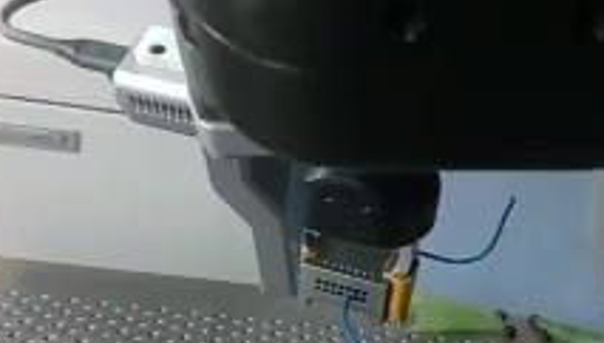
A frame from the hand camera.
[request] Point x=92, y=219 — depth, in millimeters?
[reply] around 1135 millimeters
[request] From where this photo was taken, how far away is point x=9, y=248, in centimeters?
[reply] around 114.8 centimeters
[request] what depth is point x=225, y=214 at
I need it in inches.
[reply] around 44.8 inches
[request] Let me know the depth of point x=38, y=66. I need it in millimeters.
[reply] around 1196 millimeters
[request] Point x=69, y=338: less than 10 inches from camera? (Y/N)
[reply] N
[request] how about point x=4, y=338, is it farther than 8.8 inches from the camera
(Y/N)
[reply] Y
